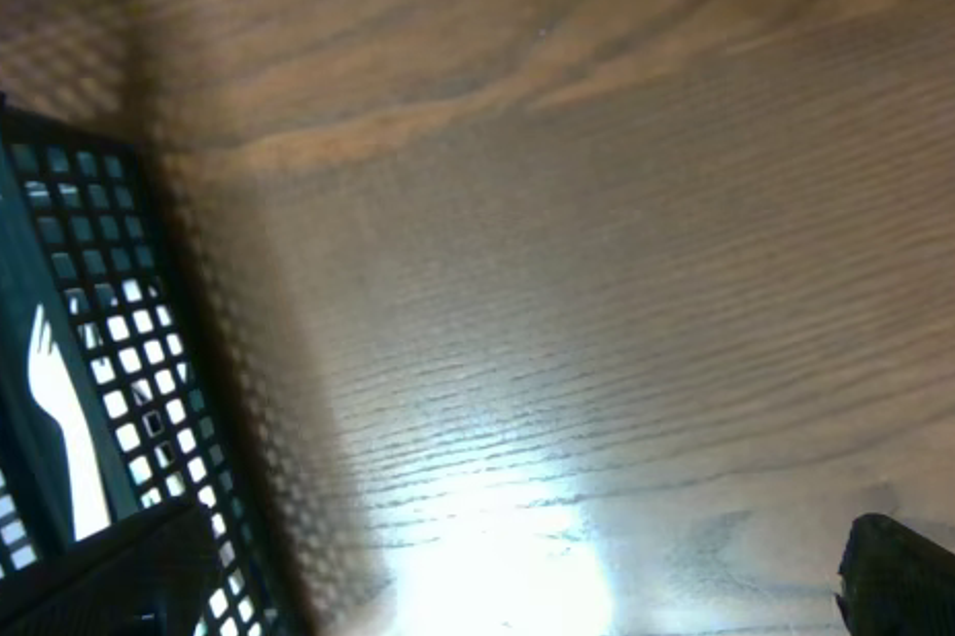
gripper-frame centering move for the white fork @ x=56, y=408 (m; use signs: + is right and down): -0.210, 0.090
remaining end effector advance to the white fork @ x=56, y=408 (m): 0.178
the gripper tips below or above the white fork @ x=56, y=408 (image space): below
